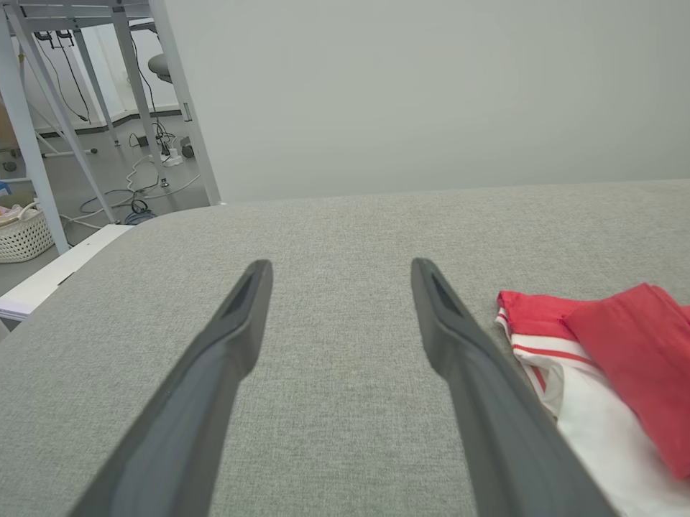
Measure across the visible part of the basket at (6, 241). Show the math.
Actual size ≈ 13.3 cm
Opposite edges: (0, 224), (14, 262)
Apparent size = sqrt((14 - 0)^2 + (262 - 224)^2) = 40 px
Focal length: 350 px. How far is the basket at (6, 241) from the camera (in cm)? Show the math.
Distance = focal length * actual size / apparent size = 350 * 13.3 / 40 = 116.4 cm
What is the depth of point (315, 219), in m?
0.414
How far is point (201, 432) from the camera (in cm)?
6.1
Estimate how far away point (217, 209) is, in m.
0.502
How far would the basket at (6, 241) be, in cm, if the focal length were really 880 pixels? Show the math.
Distance = focal length * actual size / apparent size = 880 * 13.3 / 40 = 292.6 cm
